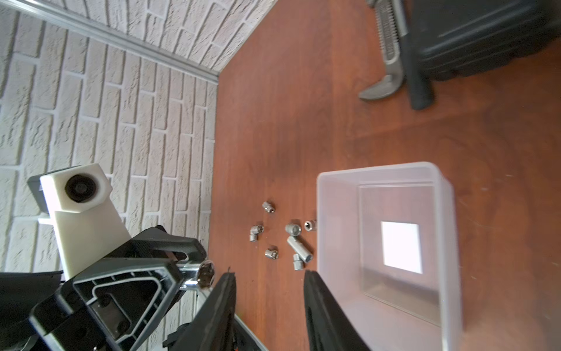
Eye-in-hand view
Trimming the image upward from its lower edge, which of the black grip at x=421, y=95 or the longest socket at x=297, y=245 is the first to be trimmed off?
the longest socket
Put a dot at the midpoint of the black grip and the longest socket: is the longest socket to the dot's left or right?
left
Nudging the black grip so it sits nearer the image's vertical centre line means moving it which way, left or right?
left
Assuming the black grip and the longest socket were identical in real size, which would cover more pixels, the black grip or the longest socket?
the black grip
